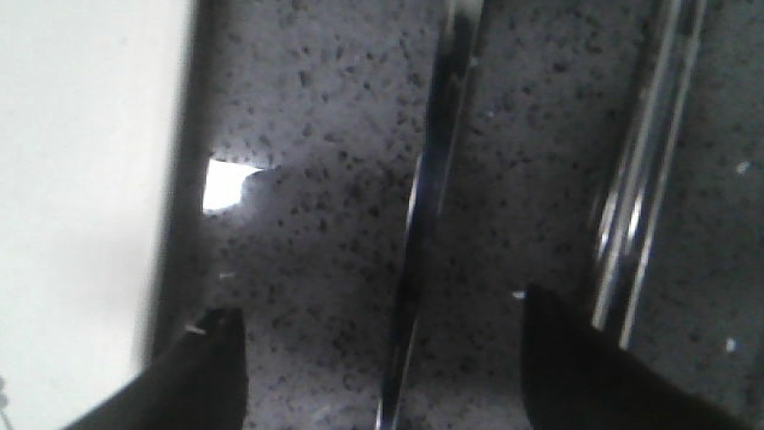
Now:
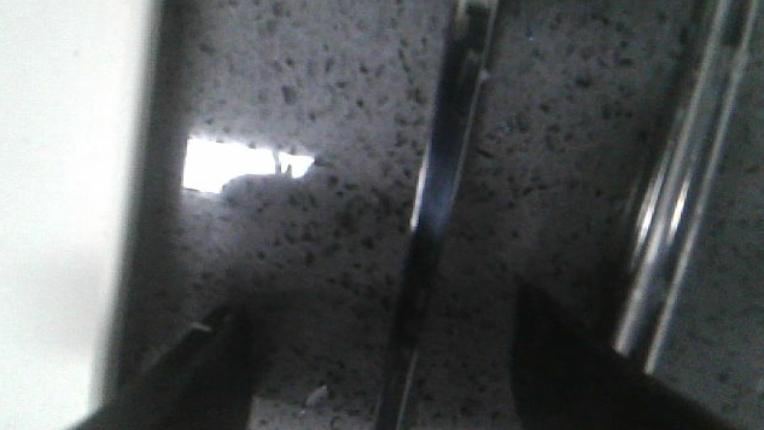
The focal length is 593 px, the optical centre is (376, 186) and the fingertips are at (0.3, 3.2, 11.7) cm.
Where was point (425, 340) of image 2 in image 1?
[427, 302]
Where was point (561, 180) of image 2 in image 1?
[542, 154]
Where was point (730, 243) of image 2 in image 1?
[693, 211]
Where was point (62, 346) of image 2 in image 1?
[104, 305]
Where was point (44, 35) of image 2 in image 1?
[95, 25]
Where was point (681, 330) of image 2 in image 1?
[654, 291]
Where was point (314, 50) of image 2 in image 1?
[327, 39]
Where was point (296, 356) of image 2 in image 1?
[311, 317]
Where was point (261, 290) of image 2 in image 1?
[280, 254]
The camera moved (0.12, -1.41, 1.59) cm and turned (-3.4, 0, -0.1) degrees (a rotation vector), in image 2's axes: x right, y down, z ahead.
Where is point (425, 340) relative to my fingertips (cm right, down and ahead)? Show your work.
In image 1: (427, 302)
Lens distortion: small
Without the rotation = (427, 302) rotated by (3.4, 0, 0.1) degrees = (426, 266)
Shift in y = 266 - 340 = -74 px
Pixels from centre = 266 - 186 = 80 px
Depth = (focal length * move down - pixels from centre * move ahead) / shift = (593 * (-1.41) - 80 * 1.59) / (-74) = (-836.13 - 127.2) / (-74) = -963.33 / (-74) = 13.0 cm
Right of the camera = (x - centre x) * depth / focal length = (425 - 376) * 13.0 / 593 = 1.1 cm
Down from the camera = (y - centre y) * depth / focal length = (340 - 186) * 13.0 / 593 = 3.4 cm
From the fingertips = (right, down, depth) - fingertips = (1.1, 3.4, 13.0) - (0.3, 3.2, 11.7) = (0.8, 0.2, 1.3) cm
Is that point where the fingertips would close? maybe
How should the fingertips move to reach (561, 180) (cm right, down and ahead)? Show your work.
In image 1: (542, 154)
Lens distortion: small
Without the rotation = (542, 154) rotated by (3.4, 0, 0.1) degrees = (543, 119)
Shift in y = 119 - 180 = -61 px
Pixels from centre = 119 - 186 = -67 px
Depth = (focal length * move down - pixels from centre * move ahead) / shift = (593 * (-1.41) - (-67) * 1.59) / (-61) = (-836.13 - (-106.53)) / (-61) = -729.6 / (-61) = 12.0 cm
Right of the camera = (x - centre x) * depth / focal length = (561 - 376) * 12.0 / 593 = 3.7 cm
Down from the camera = (y - centre y) * depth / focal length = (180 - 186) * 12.0 / 593 = -0.1 cm
From the fingertips = (right, down, depth) - fingertips = (3.7, -0.1, 12.0) - (0.3, 3.2, 11.7) = (3.4, -3.3, 0.3) cm
Is that point where the fingertips would close? no
